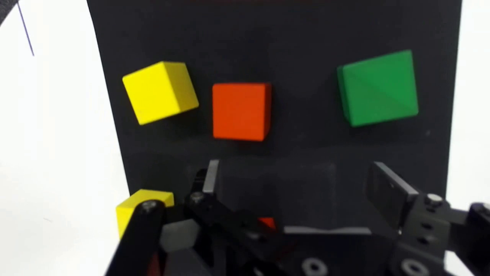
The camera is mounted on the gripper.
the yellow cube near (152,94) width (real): 6.6 cm
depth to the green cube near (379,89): 22.2 cm
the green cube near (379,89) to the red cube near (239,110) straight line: 11.8 cm
